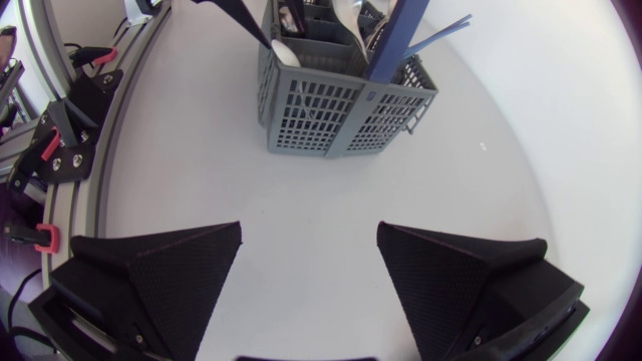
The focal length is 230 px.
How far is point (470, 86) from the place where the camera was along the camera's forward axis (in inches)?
19.80

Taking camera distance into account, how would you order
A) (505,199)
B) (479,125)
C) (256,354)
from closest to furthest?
(256,354) < (505,199) < (479,125)

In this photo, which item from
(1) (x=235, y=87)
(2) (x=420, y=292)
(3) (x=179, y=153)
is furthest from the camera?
(1) (x=235, y=87)

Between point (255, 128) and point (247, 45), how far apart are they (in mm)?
182

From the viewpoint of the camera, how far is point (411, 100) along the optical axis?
0.189 meters

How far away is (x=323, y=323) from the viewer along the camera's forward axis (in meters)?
0.175

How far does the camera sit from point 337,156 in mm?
261

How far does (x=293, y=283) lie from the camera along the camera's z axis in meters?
0.188

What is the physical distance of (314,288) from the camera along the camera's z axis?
0.623 feet

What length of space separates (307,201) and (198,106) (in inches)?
6.97

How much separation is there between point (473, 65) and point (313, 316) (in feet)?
2.750

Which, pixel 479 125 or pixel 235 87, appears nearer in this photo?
pixel 235 87

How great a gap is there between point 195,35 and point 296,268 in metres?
0.407

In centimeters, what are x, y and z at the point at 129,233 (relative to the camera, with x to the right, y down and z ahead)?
(-17.9, 6.3, 16.5)

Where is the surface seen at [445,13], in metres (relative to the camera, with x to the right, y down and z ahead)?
(0.516, -0.600, 0.611)

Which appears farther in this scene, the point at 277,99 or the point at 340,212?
the point at 340,212

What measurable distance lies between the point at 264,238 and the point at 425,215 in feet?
0.641

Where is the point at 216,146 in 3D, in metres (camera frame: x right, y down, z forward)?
(-0.104, -0.024, 0.233)

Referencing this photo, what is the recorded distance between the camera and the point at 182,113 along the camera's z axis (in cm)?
24.1

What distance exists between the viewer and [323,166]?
254mm

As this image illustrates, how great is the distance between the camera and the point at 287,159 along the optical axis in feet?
0.810

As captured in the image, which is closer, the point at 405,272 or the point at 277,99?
the point at 405,272

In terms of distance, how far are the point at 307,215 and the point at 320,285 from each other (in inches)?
2.78
